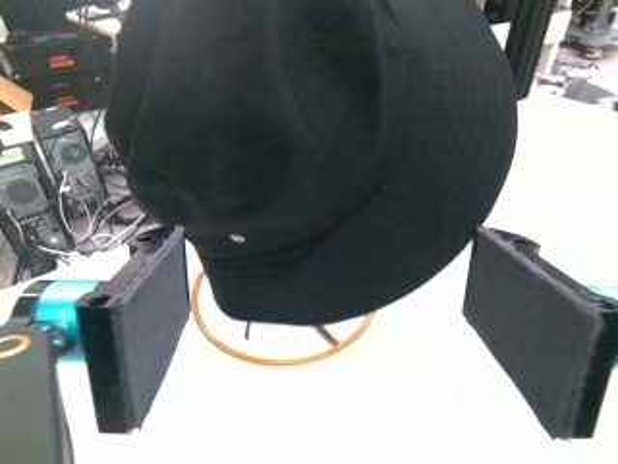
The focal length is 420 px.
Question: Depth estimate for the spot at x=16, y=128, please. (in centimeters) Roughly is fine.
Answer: 130 centimeters

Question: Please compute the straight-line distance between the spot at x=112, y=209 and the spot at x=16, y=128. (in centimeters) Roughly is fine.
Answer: 42 centimeters

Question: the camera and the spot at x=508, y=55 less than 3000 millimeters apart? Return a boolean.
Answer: true

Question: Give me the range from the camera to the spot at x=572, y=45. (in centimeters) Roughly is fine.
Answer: 310 centimeters

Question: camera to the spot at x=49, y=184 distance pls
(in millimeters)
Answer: 1292 millimeters

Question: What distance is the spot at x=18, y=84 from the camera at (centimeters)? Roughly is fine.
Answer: 224 centimeters

